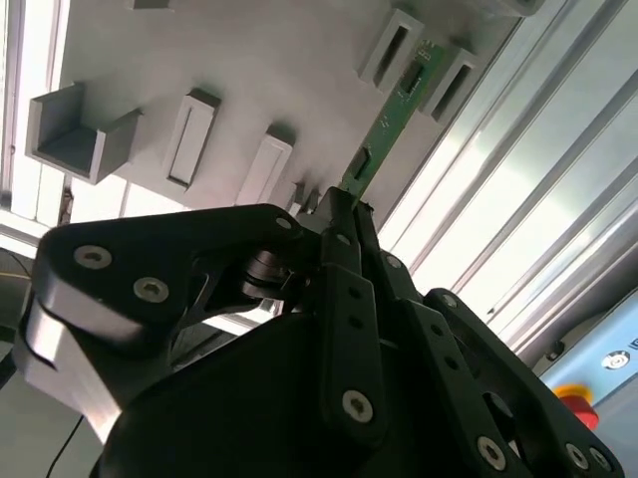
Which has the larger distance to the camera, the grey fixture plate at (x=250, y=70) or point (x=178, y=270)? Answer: grey fixture plate at (x=250, y=70)
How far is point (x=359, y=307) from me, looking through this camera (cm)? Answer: 9.1
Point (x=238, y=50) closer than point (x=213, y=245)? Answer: nope
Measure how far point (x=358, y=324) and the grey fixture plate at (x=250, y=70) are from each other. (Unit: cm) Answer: 17.3
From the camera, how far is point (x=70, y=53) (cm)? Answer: 21.4
